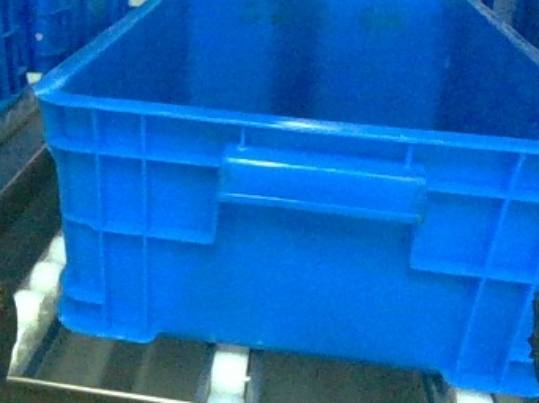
| jaw tips to the blue crate at [342, 170] forward along the gripper's axis | 7.7 inches. |
| gripper lateral delta to the blue crate at [342, 170] | Right 2.1 inches. |
